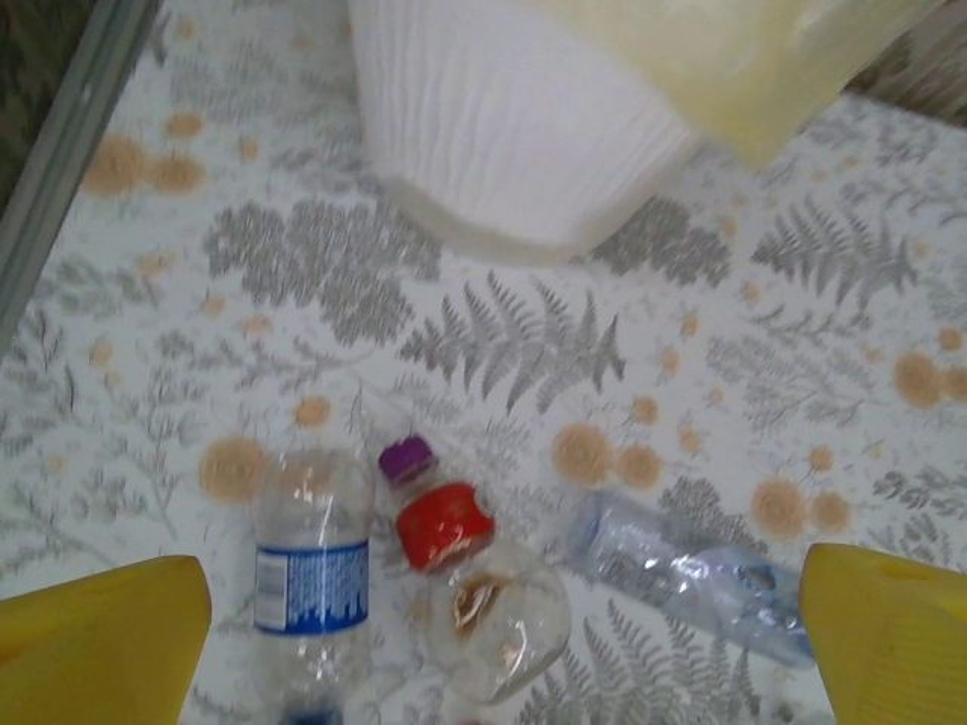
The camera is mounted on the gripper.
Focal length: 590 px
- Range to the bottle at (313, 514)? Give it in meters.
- 0.294 meters
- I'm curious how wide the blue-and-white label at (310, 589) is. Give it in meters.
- 0.054 meters
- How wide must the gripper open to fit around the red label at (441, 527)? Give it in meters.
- 0.046 meters
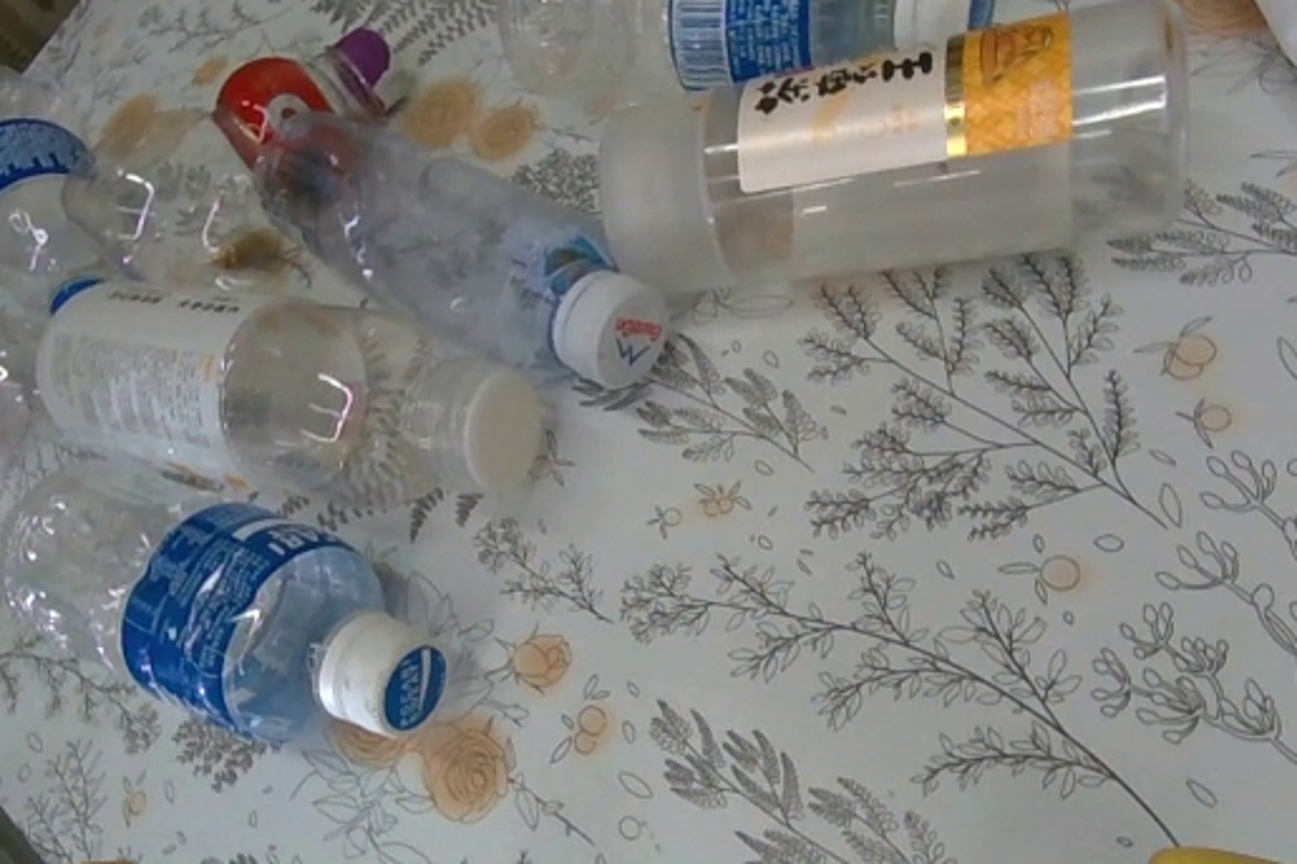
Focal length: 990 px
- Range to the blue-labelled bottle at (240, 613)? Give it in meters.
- 0.265 meters
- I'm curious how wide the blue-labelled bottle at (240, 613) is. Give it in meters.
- 0.060 meters
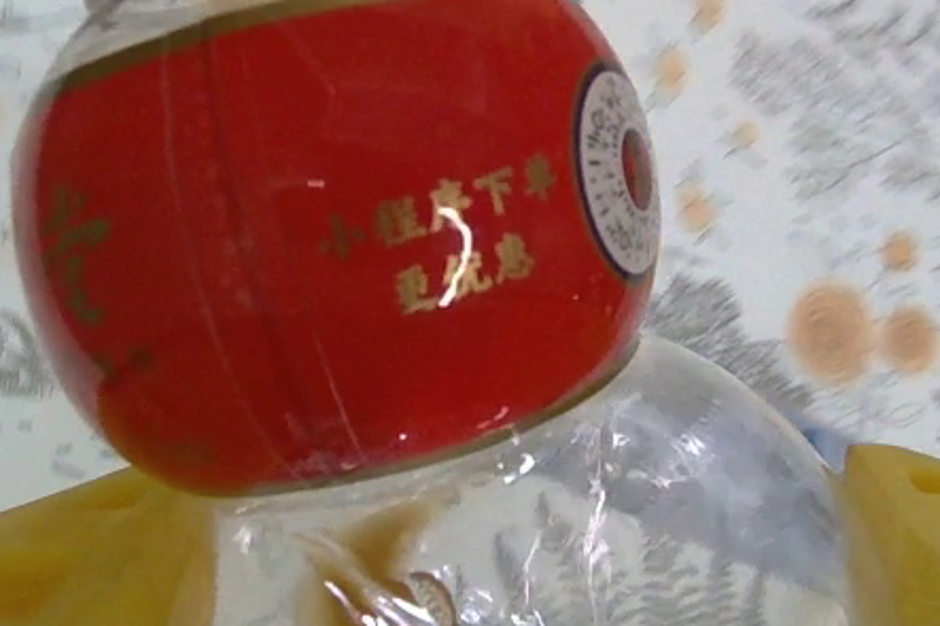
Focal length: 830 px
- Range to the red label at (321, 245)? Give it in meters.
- 0.065 meters
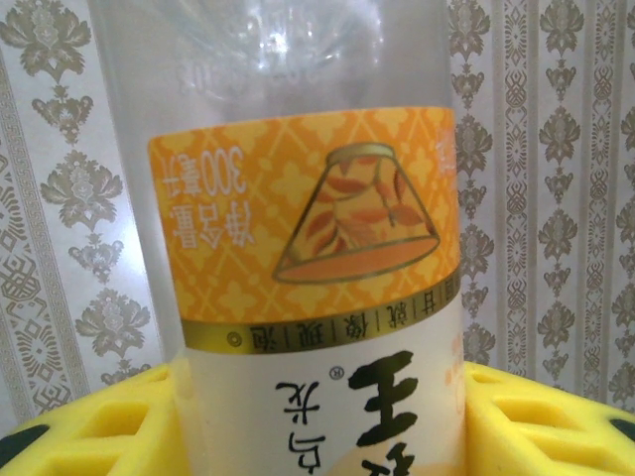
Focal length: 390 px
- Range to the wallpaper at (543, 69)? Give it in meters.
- 0.480 meters
